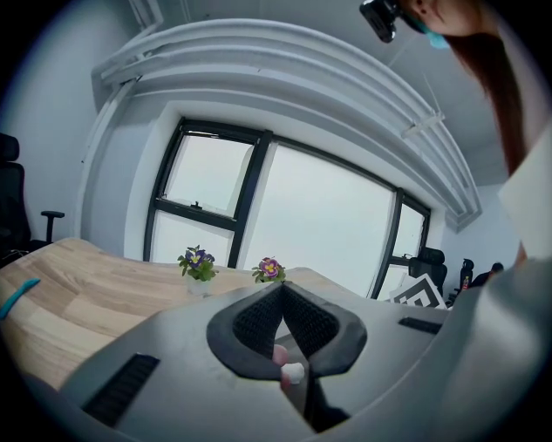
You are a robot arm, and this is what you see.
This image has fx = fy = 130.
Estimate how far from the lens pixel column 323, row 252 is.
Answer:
Somewhere near 48.0 inches.
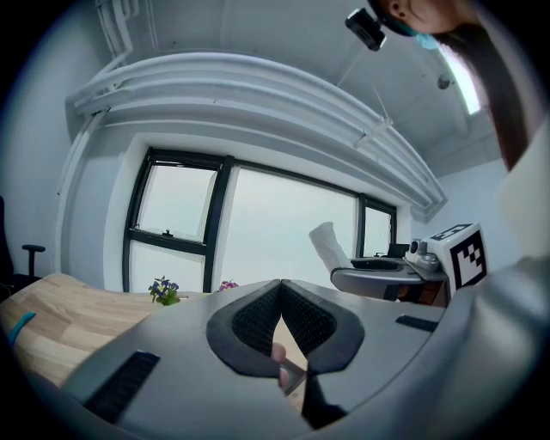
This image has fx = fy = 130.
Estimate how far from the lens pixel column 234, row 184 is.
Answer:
Somewhere near 46.9 inches.
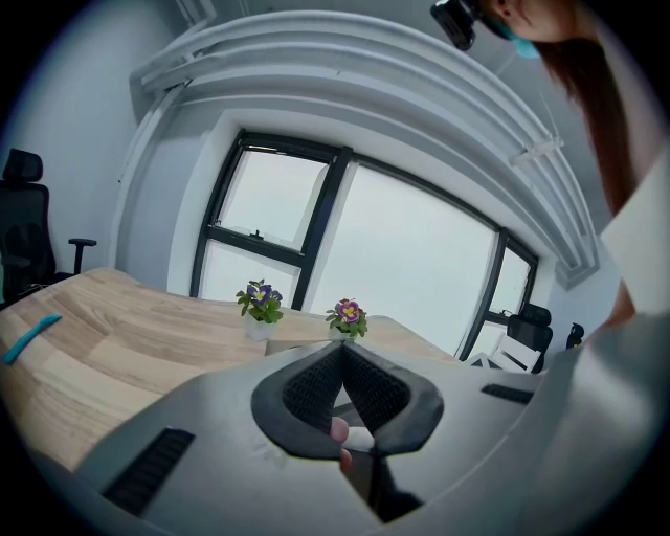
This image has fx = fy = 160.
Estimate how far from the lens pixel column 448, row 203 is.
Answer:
Somewhere near 44.0 inches.
